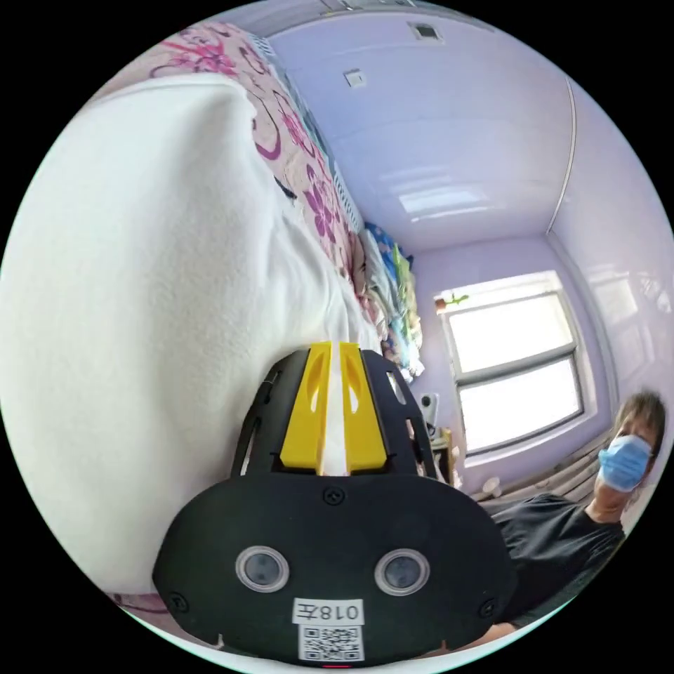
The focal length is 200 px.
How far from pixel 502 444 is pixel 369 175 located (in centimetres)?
284.1

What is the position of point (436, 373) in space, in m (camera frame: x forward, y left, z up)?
(1.725, -0.924, -0.292)

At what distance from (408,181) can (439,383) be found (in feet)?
6.190

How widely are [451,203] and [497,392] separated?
6.618 ft

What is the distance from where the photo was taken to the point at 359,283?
70.3cm

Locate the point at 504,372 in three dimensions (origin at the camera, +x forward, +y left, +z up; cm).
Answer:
(160.5, -172.3, -30.7)

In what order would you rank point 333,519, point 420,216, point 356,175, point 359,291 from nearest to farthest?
1. point 333,519
2. point 359,291
3. point 356,175
4. point 420,216

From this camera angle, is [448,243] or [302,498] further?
[448,243]

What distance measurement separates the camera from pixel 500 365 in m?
1.617

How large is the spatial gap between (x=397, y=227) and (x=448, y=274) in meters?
0.806

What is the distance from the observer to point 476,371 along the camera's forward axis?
170.1 centimetres

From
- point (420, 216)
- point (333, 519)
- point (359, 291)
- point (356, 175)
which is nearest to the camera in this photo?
point (333, 519)

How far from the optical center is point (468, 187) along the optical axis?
129.9cm

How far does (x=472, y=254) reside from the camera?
1949mm

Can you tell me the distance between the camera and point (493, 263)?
183.1cm

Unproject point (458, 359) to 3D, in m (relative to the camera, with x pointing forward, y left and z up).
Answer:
(1.776, -1.213, -0.170)

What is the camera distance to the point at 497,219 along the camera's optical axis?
1.572 m

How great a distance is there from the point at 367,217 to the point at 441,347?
1.484 m

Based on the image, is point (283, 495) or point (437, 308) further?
point (437, 308)

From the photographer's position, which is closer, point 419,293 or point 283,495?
point 283,495

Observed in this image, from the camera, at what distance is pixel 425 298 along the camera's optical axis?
1997 millimetres

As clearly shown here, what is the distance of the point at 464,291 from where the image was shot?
1.927 metres

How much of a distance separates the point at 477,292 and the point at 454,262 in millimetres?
451
